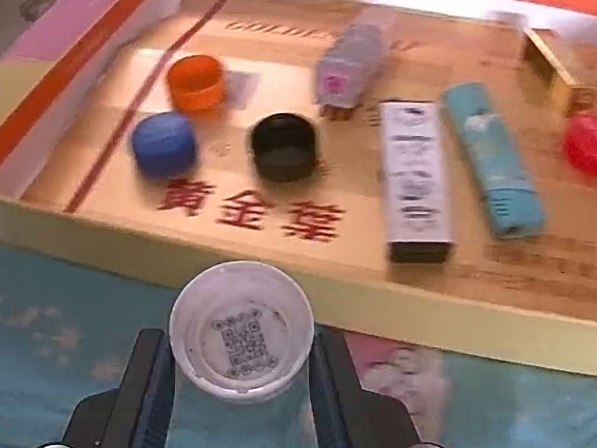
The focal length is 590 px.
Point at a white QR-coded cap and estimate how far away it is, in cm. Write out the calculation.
Position in the image: (243, 322)
Edges: (209, 393), (272, 267)
Span in pixels = √((272 − 209)² + (393 − 267)²) = 141 px
Actual span ≈ 2.9 cm
Depth = focal length × actual span ÷ span in pixels = 590 × 2.9 ÷ 141 = 12.1 cm
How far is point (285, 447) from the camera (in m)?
0.171
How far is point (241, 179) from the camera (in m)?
0.251
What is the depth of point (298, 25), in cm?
33.4
